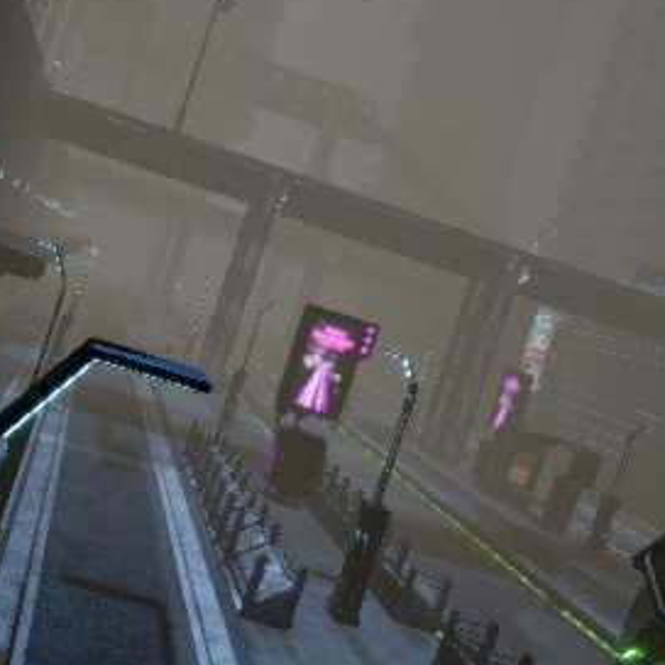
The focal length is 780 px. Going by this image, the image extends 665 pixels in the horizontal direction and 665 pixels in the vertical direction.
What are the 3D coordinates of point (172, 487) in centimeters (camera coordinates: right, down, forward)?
(-455, 428, 2183)

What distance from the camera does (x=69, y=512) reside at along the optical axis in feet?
55.8

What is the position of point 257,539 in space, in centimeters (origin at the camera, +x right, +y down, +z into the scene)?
(-182, 460, 1821)

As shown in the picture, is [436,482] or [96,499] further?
[436,482]

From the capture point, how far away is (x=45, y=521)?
15.9 metres

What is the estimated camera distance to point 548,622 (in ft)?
89.9

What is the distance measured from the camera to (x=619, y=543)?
4024cm

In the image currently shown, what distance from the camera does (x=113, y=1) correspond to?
236 feet

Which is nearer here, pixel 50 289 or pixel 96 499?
pixel 96 499

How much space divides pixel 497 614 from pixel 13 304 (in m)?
34.5

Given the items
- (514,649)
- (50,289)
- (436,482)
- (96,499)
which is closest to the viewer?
(96,499)

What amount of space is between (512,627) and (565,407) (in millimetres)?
36292

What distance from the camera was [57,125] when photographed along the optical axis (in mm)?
36927

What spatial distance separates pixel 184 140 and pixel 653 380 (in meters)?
32.4

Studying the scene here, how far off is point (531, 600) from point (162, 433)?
1352 cm

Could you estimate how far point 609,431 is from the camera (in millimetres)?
55330

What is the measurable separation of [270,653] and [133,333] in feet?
140

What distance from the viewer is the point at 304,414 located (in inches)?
961

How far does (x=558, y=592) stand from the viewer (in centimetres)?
2855

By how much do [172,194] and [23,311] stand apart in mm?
32192

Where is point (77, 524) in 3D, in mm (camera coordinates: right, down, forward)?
(-5536, 4118, 16523)

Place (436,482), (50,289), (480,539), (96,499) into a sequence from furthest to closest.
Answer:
(50,289) → (436,482) → (480,539) → (96,499)
